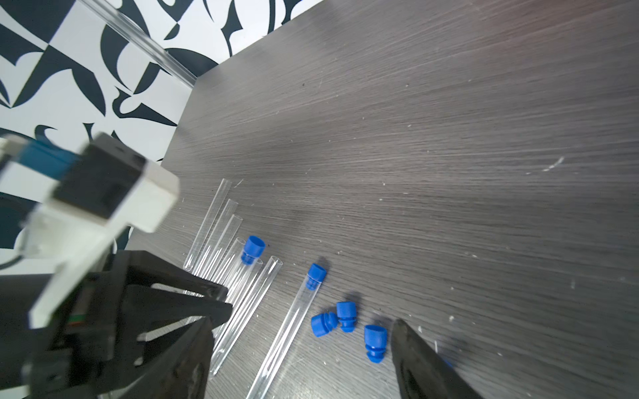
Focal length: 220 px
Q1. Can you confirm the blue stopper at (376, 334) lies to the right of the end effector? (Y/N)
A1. Y

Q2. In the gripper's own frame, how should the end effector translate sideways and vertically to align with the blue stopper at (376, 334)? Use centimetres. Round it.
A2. 5 cm to the right, 6 cm down

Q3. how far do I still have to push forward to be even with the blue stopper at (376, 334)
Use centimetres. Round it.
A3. 4 cm

